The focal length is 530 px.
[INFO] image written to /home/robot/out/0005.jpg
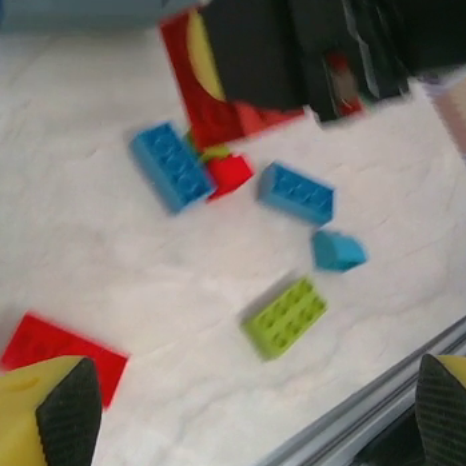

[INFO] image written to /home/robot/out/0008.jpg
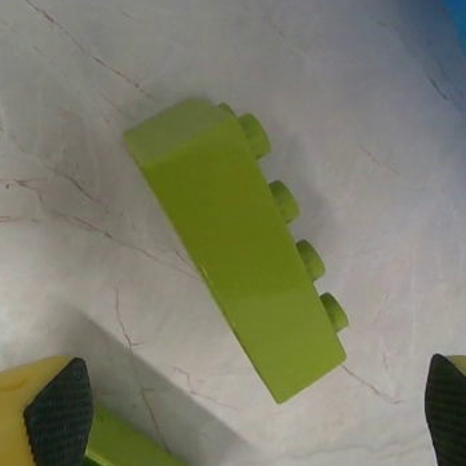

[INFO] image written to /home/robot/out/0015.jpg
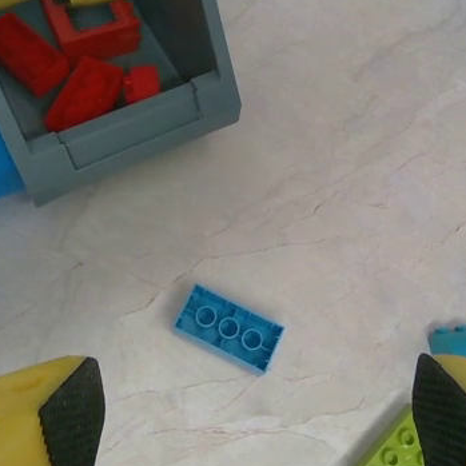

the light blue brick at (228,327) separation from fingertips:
244 millimeters
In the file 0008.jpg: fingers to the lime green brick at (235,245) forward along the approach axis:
18 millimeters
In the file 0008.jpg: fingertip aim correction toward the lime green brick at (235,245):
4 millimeters left, 18 millimeters up
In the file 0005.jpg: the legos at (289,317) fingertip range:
296 millimeters
